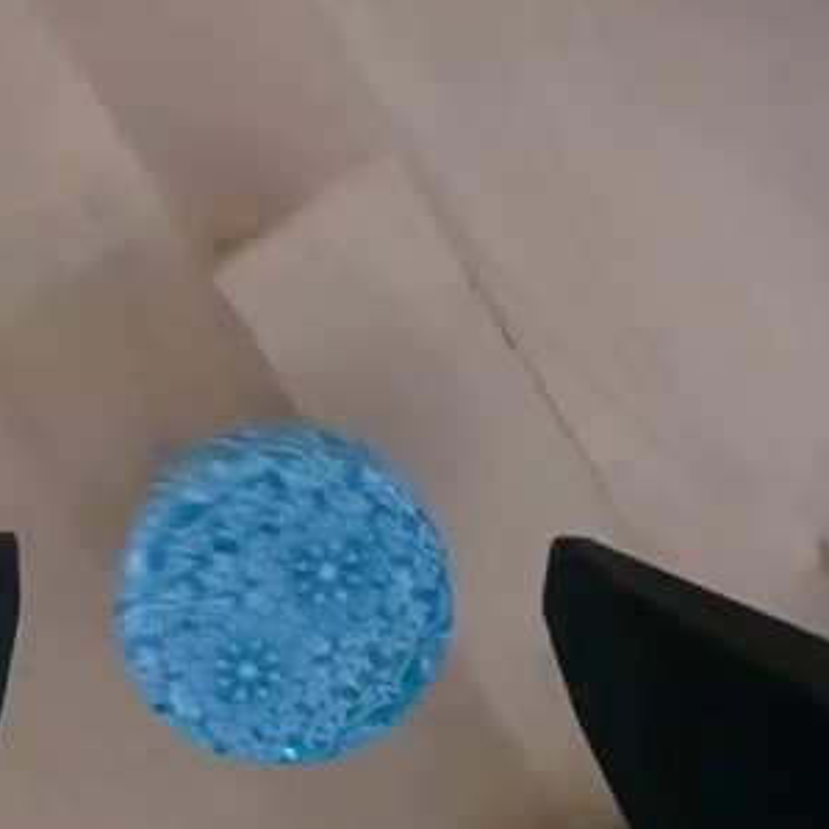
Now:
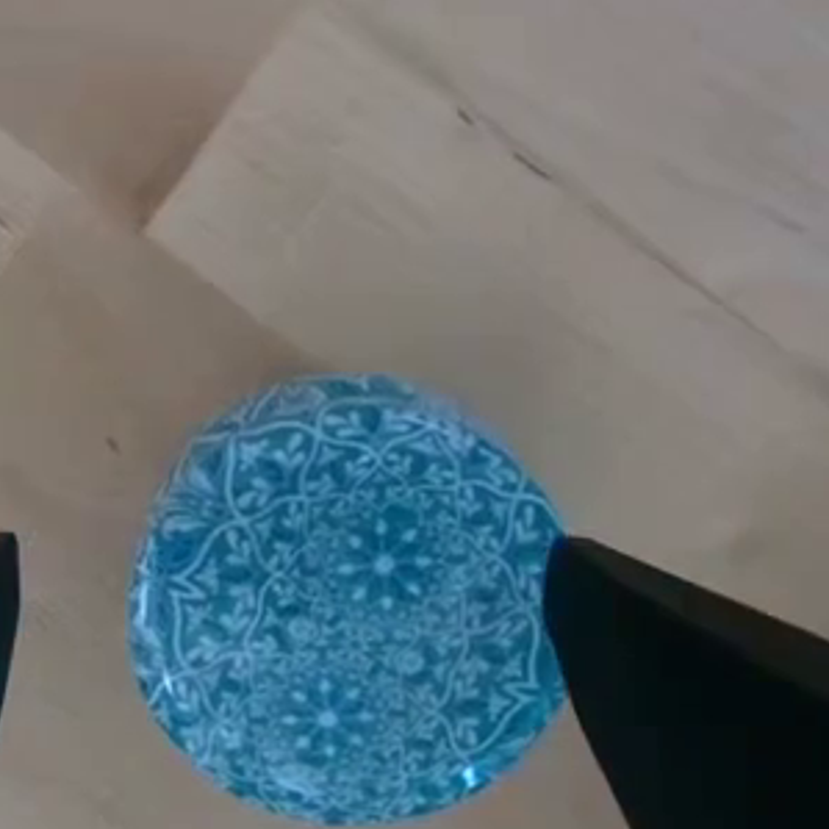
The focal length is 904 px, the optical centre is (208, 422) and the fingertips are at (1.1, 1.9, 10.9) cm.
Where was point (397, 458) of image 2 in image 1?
[363, 501]
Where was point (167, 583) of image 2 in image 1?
[169, 535]
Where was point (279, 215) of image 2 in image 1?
[318, 300]
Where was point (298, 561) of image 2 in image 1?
[268, 549]
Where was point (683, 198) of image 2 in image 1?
[593, 393]
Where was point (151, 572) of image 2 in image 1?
[159, 524]
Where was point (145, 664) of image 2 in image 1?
[130, 590]
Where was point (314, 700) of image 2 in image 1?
[244, 654]
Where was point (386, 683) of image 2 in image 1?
[299, 657]
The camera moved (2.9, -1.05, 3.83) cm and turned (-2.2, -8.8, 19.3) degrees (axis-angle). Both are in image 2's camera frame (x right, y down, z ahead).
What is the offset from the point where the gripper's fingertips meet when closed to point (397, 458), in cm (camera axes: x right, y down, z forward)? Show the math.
Match in image 1: (363, 501)
Lens distortion: small
Corrected for the turn = (363, 501) rotated by (2.2, 8.8, -19.3) degrees = (521, 388)
Parallax in x = 521 - 397 = 124 px
Pixels from centre = 521 - 208 = 313 px
Depth = (focal length * move right - pixels from centre * move ahead) / parallax = (904 * 2.9 - 313 * 3.83) / 124 = (2621.6 - 1198.79) / 124 = 1422.81 / 124 = 11.5 cm
Right of the camera = (x - centre x) * depth / focal length = (397 - 208) * 11.5 / 904 = 2.4 cm
Down from the camera = (y - centre y) * depth / focal length = (458 - 422) * 11.5 / 904 = 0.5 cm
Offset = (right, down, depth) - fingertips = (2.4, 0.5, 11.5) - (1.1, 1.9, 10.9) = (1.3, -1.4, 0.6) cm
Would the fingertips close on that exact spot? maybe
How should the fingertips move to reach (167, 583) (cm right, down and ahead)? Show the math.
Match in image 1: (169, 535)
Lens distortion: small
Corrected for the turn = (169, 535) rotated by (2.2, 8.8, -19.3) degrees = (340, 485)
Parallax in x = 340 - 167 = 173 px
Pixels from centre = 340 - 208 = 132 px
Depth = (focal length * move right - pixels from centre * move ahead) / parallax = (904 * 2.9 - 132 * 3.83) / 173 = (2621.6 - 505.56) / 173 = 2116.04 / 173 = 12.2 cm
Right of the camera = (x - centre x) * depth / focal length = (167 - 208) * 12.2 / 904 = -0.6 cm
Down from the camera = (y - centre y) * depth / focal length = (583 - 422) * 12.2 / 904 = 2.2 cm
Offset = (right, down, depth) - fingertips = (-0.6, 2.2, 12.2) - (1.1, 1.9, 10.9) = (-1.7, 0.3, 1.3) cm
Would the fingertips close on that exact spot? maybe
